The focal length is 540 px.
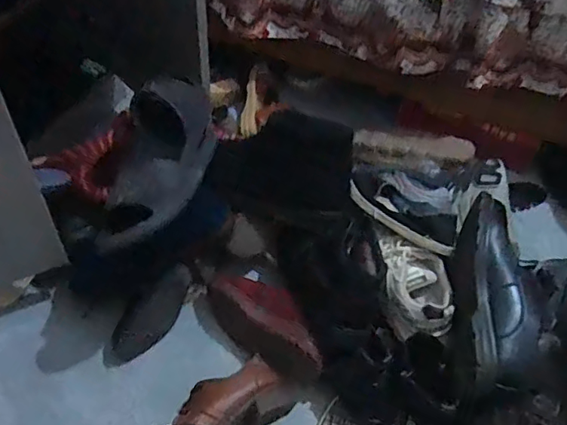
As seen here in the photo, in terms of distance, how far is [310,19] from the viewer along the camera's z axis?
3.589 feet

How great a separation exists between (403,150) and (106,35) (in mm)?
684

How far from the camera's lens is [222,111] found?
1.16 metres

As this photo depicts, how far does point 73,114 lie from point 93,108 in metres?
0.05

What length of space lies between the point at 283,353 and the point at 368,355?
0.423 ft

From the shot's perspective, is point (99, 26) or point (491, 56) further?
point (99, 26)

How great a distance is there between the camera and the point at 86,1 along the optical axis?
1.13m

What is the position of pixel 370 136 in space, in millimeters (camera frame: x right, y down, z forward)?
(180, -157, 1120)

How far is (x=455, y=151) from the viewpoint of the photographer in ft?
3.53

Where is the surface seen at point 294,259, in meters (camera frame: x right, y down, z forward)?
(0.018, 0.076, 0.874)

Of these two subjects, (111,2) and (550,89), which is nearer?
(550,89)

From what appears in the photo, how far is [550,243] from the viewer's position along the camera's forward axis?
1091 millimetres

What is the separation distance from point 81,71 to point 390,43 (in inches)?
25.73

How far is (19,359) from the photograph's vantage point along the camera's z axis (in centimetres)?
84.0

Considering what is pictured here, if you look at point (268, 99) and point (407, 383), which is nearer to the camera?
point (407, 383)

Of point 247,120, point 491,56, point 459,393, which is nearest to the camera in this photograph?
point 459,393

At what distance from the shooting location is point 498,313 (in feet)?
2.34

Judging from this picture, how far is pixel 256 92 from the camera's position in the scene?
1.24 m

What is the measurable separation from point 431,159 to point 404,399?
1.675 feet

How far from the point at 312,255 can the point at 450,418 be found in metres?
0.29

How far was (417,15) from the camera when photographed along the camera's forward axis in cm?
99.3

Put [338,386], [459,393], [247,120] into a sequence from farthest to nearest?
[247,120], [338,386], [459,393]

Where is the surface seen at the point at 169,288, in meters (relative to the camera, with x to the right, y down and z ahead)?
(-0.186, 0.123, 0.878)
